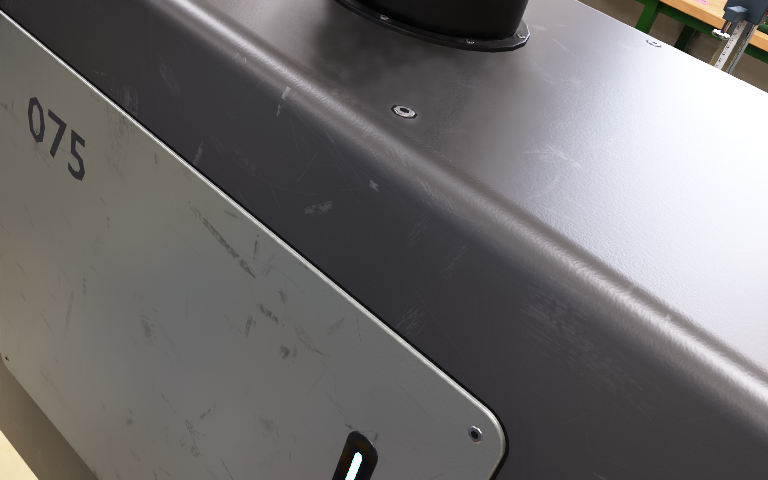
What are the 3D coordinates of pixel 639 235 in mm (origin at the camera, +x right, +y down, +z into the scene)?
(50, -1, 146)

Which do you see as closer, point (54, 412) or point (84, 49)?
point (84, 49)

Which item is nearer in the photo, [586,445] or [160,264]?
[586,445]

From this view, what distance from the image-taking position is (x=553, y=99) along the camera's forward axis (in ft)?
0.635

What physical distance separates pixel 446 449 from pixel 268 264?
0.062 m

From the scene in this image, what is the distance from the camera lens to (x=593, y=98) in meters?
0.202

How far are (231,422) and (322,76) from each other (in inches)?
4.27

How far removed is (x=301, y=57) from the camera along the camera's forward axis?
0.562 feet

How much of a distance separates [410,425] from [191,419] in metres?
0.095

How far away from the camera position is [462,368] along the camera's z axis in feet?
0.502

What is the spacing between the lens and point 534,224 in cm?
13.9

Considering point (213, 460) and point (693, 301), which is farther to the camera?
point (213, 460)

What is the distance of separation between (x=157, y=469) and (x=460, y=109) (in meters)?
0.172

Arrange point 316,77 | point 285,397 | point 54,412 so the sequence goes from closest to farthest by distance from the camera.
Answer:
point 316,77 → point 285,397 → point 54,412

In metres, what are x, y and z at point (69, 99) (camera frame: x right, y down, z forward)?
(-0.095, -0.042, 0.222)

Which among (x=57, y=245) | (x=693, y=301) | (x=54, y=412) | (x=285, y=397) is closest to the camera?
(x=693, y=301)

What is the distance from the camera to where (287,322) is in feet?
0.607

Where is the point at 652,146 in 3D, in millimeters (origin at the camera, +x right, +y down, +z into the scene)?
(68, -24, 186)

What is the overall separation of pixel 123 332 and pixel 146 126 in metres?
0.078

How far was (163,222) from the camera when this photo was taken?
0.209 m

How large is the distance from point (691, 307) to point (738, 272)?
0.022 m

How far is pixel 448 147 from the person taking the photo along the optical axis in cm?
15.4

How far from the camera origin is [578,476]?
14.2 cm
